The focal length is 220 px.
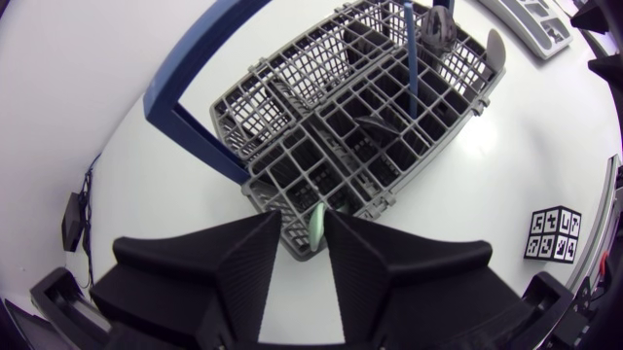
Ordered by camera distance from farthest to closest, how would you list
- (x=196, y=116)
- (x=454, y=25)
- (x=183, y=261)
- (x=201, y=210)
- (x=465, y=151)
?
(x=196, y=116) > (x=201, y=210) > (x=465, y=151) > (x=454, y=25) > (x=183, y=261)

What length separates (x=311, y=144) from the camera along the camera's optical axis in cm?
14.4

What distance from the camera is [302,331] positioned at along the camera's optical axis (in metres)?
0.203

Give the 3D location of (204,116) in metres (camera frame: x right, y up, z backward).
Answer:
(-0.167, 0.073, -0.347)

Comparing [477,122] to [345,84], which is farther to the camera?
[477,122]

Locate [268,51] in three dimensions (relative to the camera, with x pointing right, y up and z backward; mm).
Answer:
(-60, 188, -350)

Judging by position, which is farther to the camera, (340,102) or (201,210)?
(201,210)

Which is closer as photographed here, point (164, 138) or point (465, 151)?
point (465, 151)

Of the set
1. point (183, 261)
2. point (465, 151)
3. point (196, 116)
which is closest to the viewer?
point (183, 261)

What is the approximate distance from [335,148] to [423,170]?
0.469 ft

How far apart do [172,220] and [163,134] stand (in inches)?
6.93

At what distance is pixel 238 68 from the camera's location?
0.358 m

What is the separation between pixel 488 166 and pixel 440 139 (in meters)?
0.163

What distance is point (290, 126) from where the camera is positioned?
14.7cm

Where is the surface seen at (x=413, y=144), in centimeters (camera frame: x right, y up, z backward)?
(7.0, 0.9, -12.7)

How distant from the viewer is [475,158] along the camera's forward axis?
0.203m

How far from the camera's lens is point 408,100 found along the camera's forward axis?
0.438ft

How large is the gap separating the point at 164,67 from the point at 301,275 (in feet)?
0.776

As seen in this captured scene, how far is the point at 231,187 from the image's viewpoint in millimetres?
289

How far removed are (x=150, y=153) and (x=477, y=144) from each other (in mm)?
549

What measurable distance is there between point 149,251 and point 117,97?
0.634 m

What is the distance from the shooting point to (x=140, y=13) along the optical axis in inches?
12.46

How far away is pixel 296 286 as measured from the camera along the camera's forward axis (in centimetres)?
22.4
